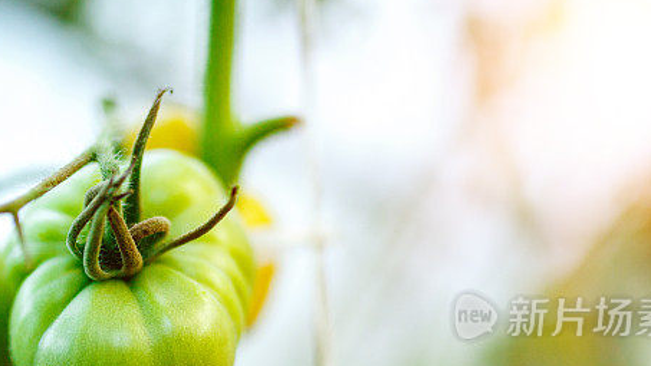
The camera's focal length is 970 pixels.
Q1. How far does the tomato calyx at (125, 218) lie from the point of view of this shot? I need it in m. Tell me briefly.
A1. 0.195 m, roughly.

